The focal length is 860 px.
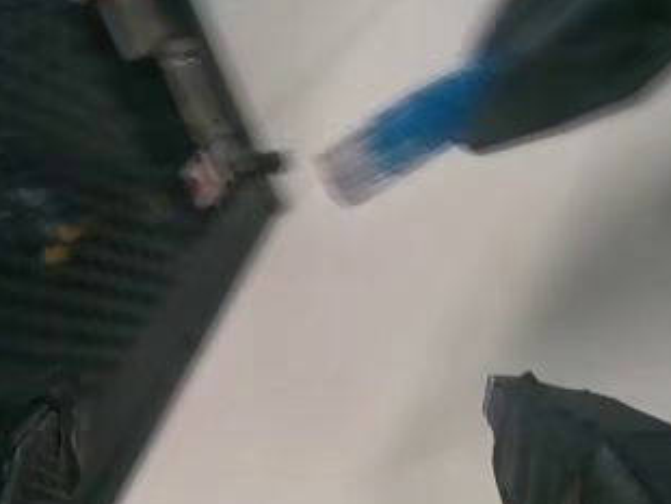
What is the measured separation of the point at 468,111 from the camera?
0.150 meters

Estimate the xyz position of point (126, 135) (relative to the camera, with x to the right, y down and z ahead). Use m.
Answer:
(-0.068, -0.038, 0.274)

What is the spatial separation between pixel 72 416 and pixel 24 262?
14.9 centimetres

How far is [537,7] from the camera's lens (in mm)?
150

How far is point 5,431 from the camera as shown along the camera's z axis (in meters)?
0.076

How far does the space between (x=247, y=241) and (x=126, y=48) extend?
0.292 ft

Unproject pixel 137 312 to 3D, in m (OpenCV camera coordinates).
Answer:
(-0.064, 0.019, 0.269)

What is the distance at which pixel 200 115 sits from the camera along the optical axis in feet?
1.016

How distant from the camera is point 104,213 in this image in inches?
10.29

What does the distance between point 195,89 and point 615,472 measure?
257 millimetres

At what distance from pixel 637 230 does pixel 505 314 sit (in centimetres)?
4.7

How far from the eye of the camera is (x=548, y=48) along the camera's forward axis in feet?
0.474

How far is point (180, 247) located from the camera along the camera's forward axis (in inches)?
11.54

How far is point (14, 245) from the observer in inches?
8.88

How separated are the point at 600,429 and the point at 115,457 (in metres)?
0.198

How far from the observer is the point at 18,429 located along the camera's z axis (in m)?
0.077

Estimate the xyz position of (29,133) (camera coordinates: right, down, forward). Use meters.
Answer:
(-0.087, -0.034, 0.236)
